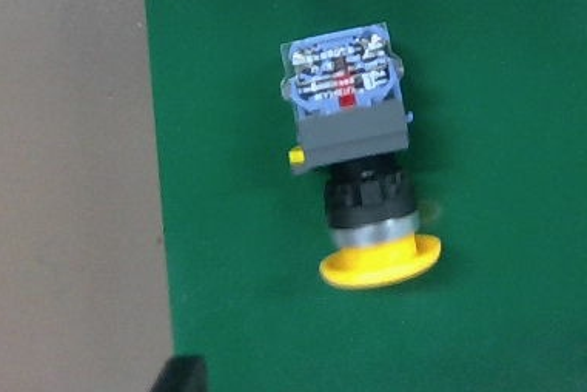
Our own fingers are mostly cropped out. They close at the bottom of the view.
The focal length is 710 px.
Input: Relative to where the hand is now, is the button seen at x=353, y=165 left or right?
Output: Looks like left.
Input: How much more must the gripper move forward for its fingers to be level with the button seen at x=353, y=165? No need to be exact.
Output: Approx. 6 cm.
